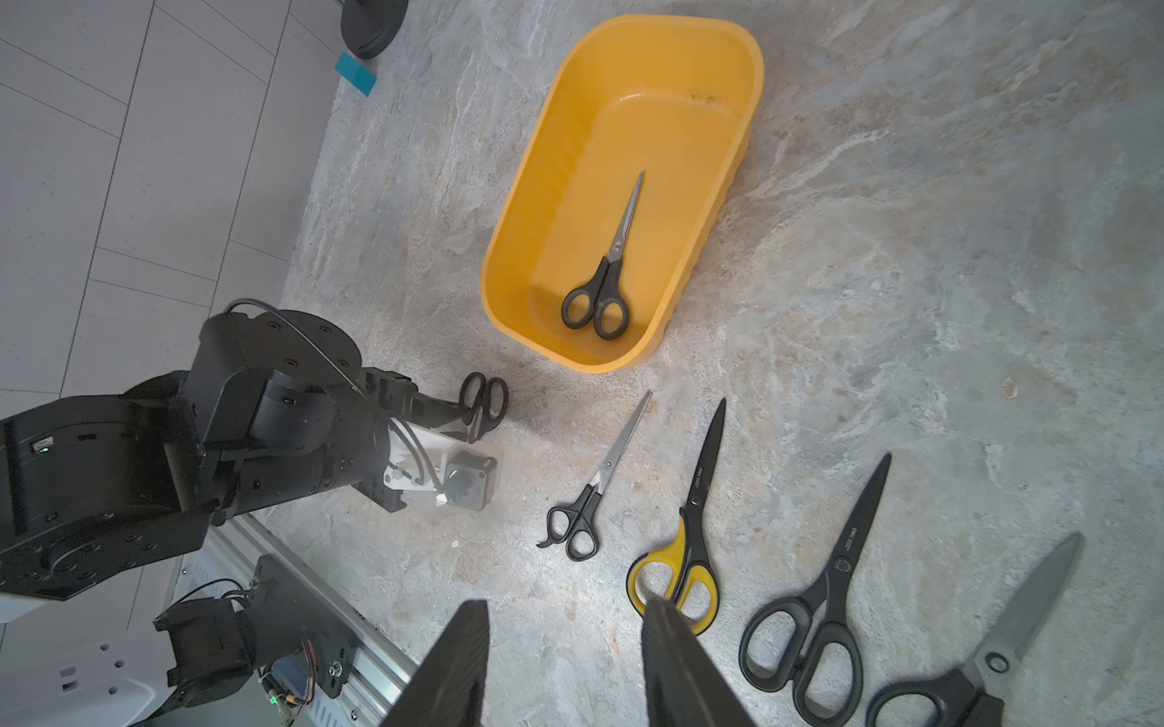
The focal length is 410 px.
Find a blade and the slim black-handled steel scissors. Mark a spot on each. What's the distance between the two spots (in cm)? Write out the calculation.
Blade: at (608, 465), depth ≈ 36.1 cm
Slim black-handled steel scissors: at (826, 592), depth ≈ 27.8 cm
Difference across the image ≈ 15.5 cm
Depth difference = 36.1 - 27.8 = 8.3 cm
Total distance = √(difference across the image² + depth difference²) = √(15.5² + 8.3²) = 17.6 cm
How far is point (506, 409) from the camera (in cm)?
41.8
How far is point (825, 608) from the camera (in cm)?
27.9
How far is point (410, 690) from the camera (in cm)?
6.7
